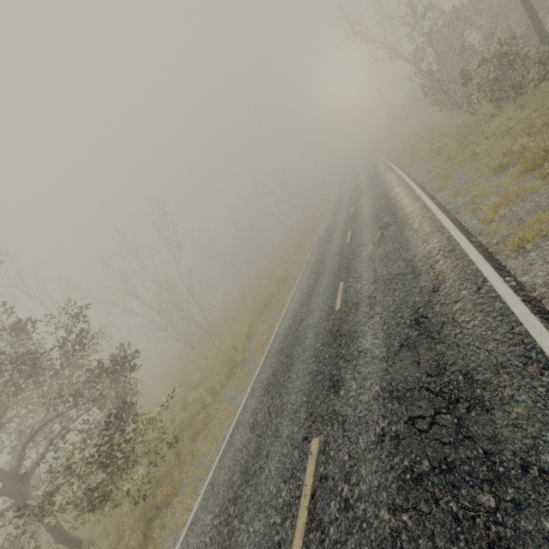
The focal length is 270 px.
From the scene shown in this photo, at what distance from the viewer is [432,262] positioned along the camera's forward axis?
6.57 metres

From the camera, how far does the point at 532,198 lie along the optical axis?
6.02 meters

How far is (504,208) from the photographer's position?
6.50m

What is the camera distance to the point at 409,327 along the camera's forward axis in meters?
5.36

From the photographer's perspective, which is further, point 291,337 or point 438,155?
point 438,155

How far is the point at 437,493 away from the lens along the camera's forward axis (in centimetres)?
297

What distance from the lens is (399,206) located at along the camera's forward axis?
11.9 metres

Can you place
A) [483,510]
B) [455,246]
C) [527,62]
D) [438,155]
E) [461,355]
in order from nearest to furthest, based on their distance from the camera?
1. [483,510]
2. [461,355]
3. [455,246]
4. [527,62]
5. [438,155]

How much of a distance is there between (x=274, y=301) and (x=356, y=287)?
27.7ft

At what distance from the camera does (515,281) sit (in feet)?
14.9

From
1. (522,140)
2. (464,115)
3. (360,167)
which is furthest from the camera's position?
(360,167)

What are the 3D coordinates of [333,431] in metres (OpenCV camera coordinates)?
(1.01, 2.69, 4.71)

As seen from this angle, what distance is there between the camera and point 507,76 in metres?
10.5

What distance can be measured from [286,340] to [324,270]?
4.27 meters

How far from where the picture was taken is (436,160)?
13.7 metres

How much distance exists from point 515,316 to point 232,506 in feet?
19.3

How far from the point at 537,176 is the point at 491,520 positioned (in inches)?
292

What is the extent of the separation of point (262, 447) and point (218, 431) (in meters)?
3.01

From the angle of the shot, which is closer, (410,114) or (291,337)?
(291,337)

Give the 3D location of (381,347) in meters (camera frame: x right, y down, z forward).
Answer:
(2.13, 1.46, 5.48)

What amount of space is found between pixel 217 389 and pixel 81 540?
5.98 metres

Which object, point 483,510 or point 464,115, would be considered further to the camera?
point 464,115

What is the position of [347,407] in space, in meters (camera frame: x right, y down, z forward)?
(1.31, 2.36, 4.89)
